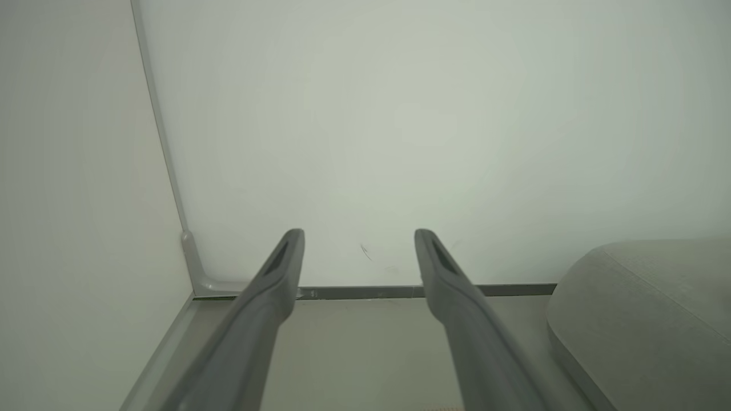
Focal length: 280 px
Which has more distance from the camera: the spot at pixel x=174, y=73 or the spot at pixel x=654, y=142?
The spot at pixel x=654, y=142
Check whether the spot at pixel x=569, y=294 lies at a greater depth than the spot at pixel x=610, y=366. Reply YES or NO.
YES
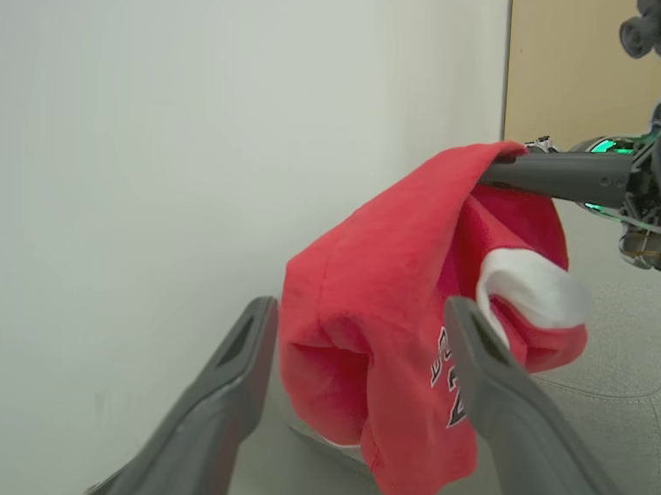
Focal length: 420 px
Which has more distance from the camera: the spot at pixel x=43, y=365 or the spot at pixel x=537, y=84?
The spot at pixel x=537, y=84
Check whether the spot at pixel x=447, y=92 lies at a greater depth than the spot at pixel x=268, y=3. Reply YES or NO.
YES
